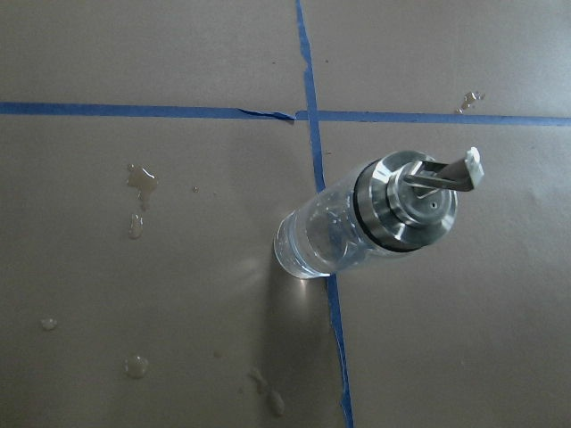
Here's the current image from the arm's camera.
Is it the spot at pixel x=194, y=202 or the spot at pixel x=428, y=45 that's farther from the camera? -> the spot at pixel x=428, y=45
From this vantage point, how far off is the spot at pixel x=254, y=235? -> roughly 14 inches
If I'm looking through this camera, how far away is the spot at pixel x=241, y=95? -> roughly 15 inches
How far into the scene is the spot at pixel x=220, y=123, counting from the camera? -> roughly 14 inches
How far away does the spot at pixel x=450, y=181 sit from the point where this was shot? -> roughly 7 inches
